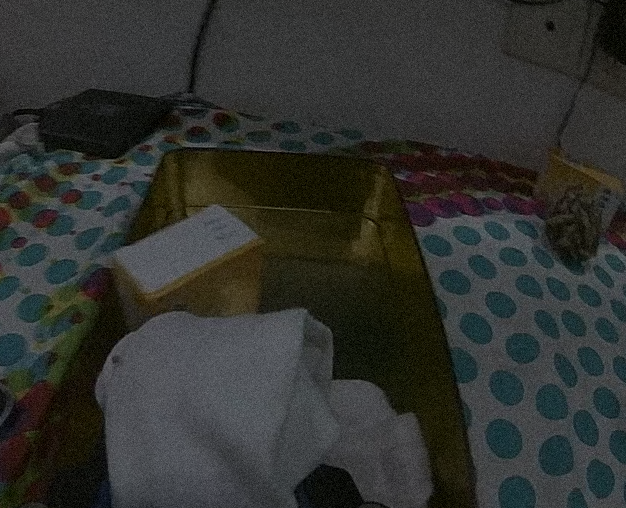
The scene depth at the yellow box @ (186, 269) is 15.9 cm.
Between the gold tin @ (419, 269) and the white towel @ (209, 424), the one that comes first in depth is the white towel.
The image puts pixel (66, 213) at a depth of 31.6 cm.
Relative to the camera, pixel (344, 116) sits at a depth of 46.2 cm.
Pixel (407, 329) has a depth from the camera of 25.6 cm.
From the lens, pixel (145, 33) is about 41.2 cm away.
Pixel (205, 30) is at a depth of 41.1 cm.
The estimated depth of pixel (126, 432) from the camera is 8.3 cm.
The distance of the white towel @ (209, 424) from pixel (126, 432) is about 1.9 cm.
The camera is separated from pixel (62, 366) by 20.5 cm.
